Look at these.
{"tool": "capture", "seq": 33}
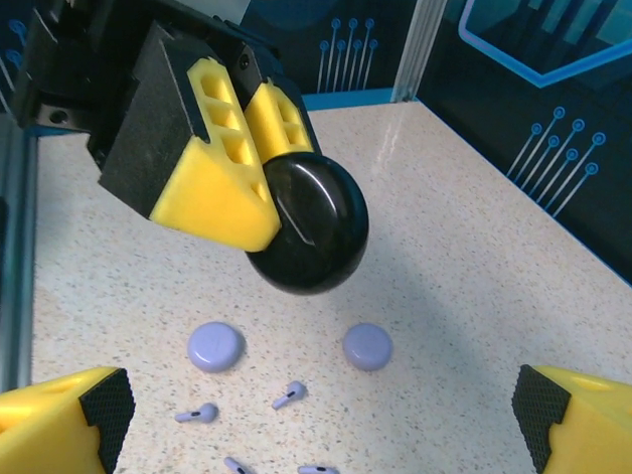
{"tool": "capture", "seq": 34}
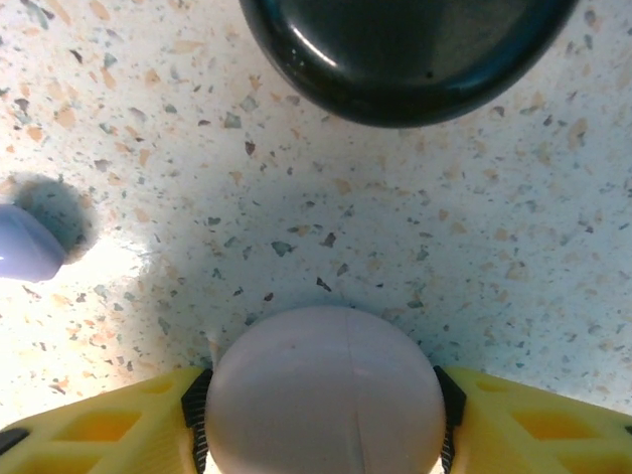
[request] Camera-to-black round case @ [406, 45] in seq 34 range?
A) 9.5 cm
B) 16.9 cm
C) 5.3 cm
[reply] C) 5.3 cm
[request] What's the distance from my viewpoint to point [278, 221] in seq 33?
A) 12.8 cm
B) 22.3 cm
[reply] A) 12.8 cm
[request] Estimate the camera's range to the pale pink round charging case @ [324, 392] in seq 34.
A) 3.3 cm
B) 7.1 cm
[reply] B) 7.1 cm
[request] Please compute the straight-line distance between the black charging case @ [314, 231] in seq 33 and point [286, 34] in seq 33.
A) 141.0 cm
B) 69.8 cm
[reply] B) 69.8 cm
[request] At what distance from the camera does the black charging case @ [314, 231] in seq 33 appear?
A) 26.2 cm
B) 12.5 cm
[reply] B) 12.5 cm
